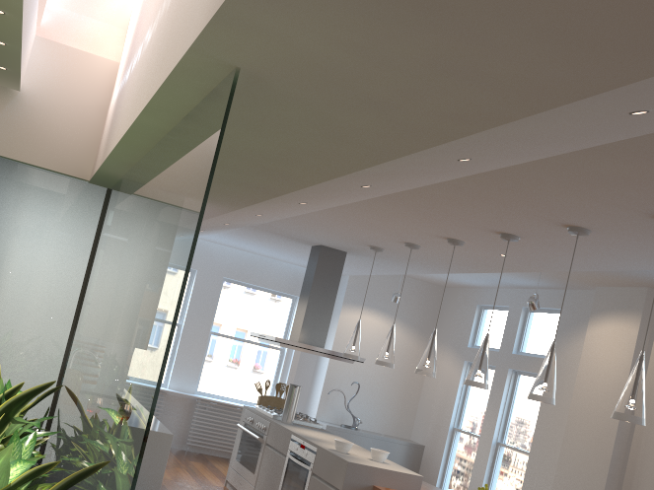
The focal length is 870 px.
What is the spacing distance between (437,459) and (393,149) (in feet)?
25.1

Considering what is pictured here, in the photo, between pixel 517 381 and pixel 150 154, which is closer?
pixel 150 154

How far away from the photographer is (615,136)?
3.09 meters

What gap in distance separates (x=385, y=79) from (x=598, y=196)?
2.06m

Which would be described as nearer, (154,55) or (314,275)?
(154,55)

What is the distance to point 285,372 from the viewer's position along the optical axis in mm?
10933

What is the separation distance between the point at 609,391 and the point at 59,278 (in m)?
4.65

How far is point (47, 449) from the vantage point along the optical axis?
5.35m

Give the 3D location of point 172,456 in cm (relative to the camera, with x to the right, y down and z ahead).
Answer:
(-174, 239, 972)

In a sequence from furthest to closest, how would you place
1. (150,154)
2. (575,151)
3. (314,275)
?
1. (314,275)
2. (150,154)
3. (575,151)

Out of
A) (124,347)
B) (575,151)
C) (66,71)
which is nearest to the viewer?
(124,347)

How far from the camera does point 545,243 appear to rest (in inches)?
219

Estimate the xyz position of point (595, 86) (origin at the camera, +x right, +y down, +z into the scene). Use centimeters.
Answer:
(63, -37, 208)

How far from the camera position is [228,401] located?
35.0 ft

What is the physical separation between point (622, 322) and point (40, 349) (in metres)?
4.82

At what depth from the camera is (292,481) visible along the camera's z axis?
6.90 metres

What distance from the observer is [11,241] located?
5732mm

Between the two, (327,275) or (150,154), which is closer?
(150,154)

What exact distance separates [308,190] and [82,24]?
8.33 feet

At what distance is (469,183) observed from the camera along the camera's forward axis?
176 inches

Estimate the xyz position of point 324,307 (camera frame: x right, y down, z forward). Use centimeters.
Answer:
(-3, 59, 832)

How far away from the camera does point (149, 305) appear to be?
2.98m

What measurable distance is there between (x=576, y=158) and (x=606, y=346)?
4.53m
